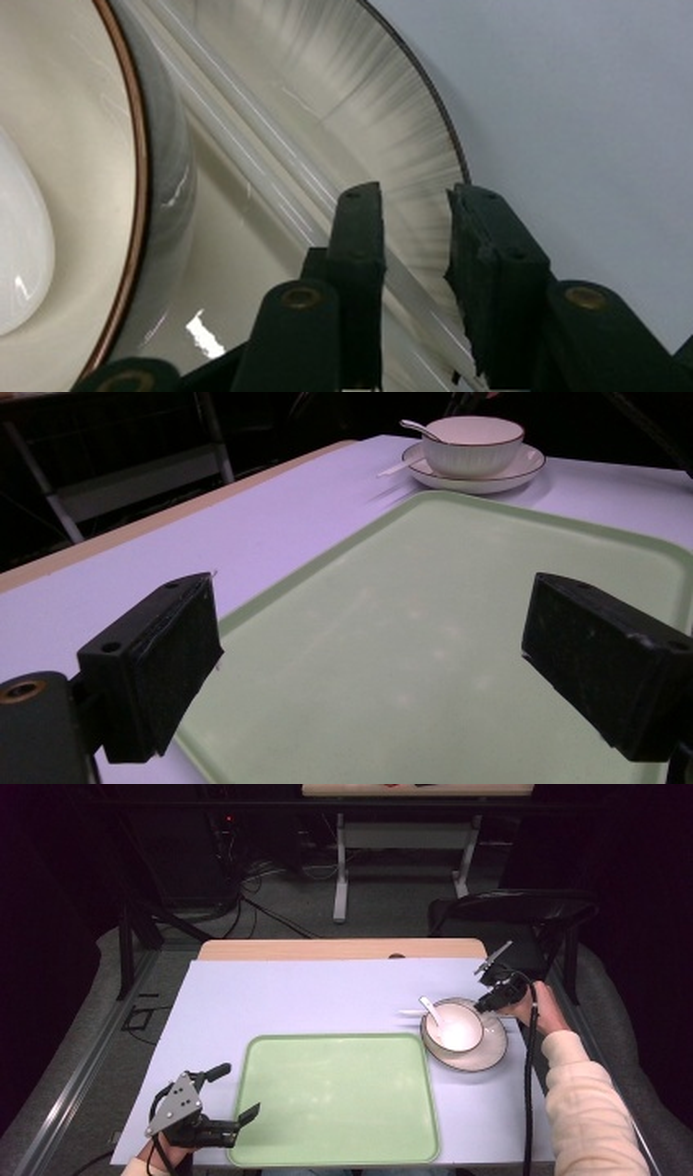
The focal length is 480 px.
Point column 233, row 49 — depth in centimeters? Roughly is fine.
Around 14 cm.
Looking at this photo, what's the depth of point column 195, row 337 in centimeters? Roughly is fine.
It's about 14 cm away.
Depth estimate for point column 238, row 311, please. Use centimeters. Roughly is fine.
I'd say 14 cm.
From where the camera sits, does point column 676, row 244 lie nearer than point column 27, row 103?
No.
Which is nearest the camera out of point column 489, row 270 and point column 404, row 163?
Point column 489, row 270 is nearer.
